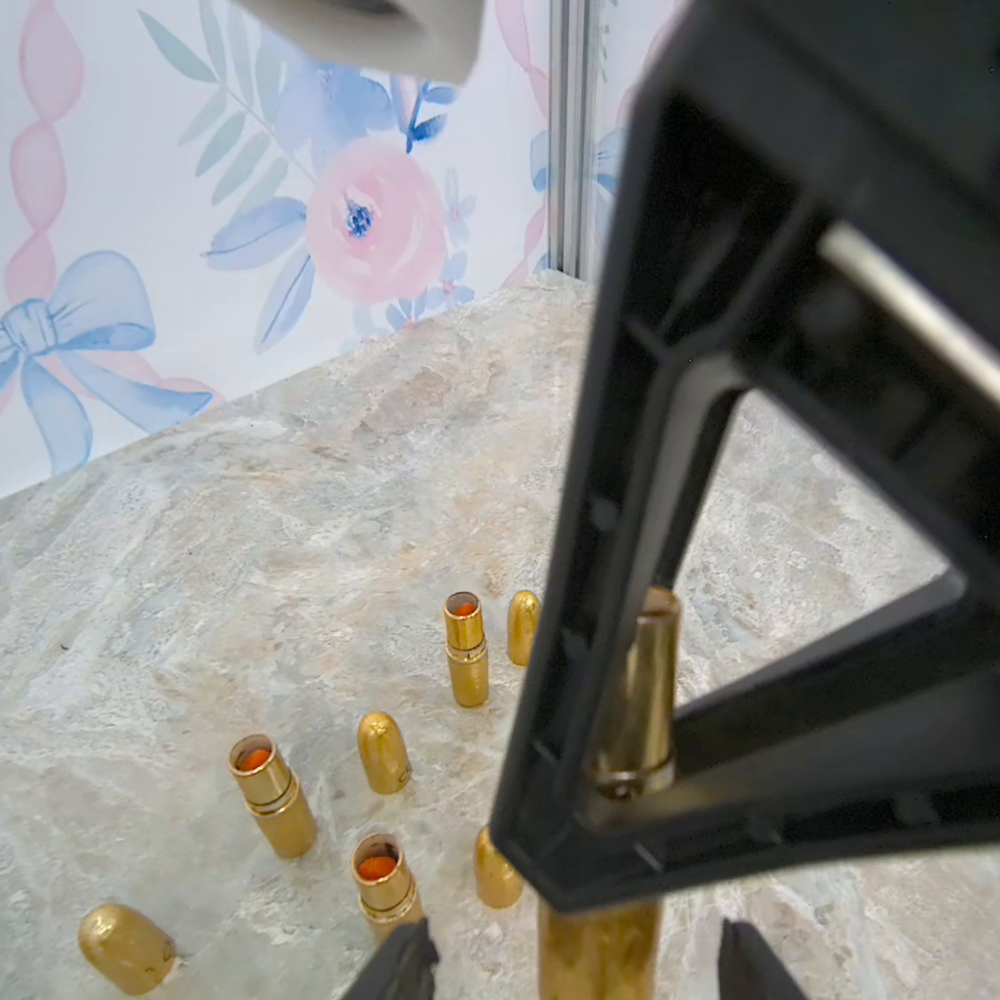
Compute the depth of the bullet-shaped gold cap located at (x=127, y=948) in camera coordinates. Report lengths in centimetres. Just the number.
=> 21.7
Relative to the TCP, is the bullet-shaped gold cap located at (x=127, y=948) off to the right? Reply YES or NO.
=> NO.
Using the camera on my hand, how far up or down is the bullet-shaped gold cap located at (x=127, y=948) from where I point? Report lengths in centimetres.
=> 11.4 down
